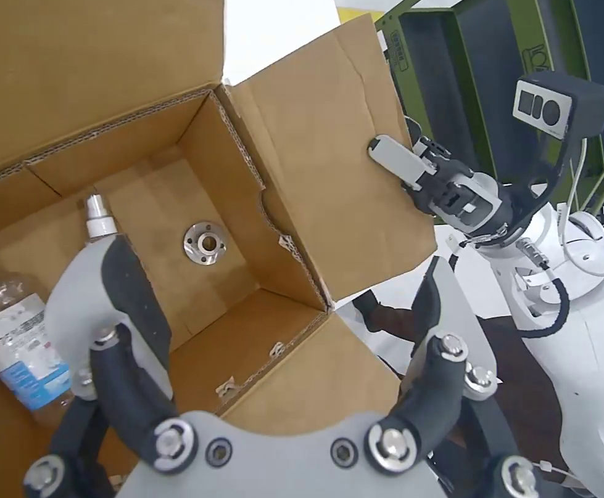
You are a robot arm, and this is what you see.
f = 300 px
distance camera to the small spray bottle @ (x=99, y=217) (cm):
28.1
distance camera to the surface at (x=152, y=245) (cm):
33.1
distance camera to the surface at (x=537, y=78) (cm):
22.1
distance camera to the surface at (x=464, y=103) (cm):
106.4
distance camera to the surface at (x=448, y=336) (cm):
8.7
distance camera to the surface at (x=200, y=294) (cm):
36.3
